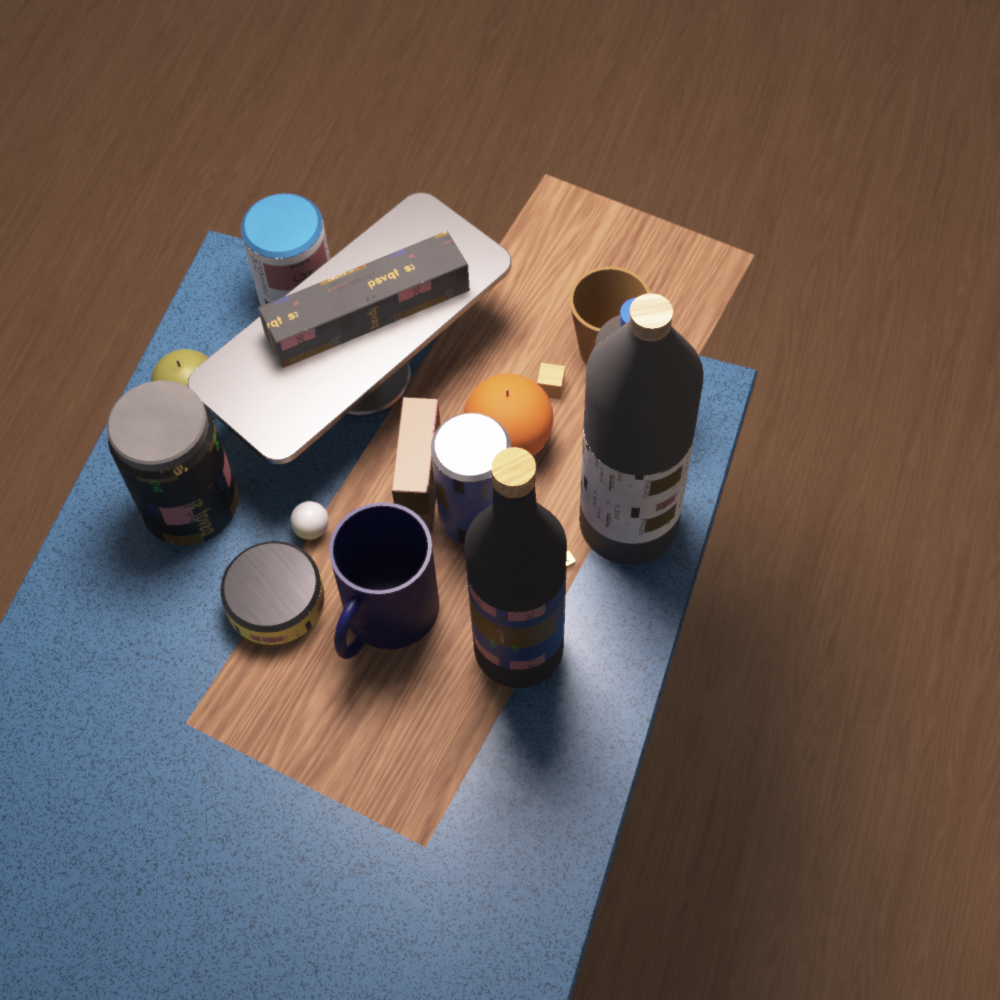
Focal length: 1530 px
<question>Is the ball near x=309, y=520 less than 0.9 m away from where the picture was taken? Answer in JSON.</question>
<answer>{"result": false}</answer>
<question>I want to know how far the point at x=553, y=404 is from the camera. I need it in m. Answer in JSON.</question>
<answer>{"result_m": 1.41}</answer>
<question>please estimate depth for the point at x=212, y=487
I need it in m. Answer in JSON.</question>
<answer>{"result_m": 1.29}</answer>
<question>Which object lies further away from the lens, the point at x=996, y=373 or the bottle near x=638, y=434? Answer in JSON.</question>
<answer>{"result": "point at x=996, y=373"}</answer>
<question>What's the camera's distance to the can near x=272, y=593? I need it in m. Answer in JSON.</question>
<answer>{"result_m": 1.29}</answer>
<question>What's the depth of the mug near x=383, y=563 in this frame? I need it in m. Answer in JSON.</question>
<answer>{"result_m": 1.33}</answer>
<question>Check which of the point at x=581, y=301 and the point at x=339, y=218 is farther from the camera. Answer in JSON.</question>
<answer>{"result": "point at x=339, y=218"}</answer>
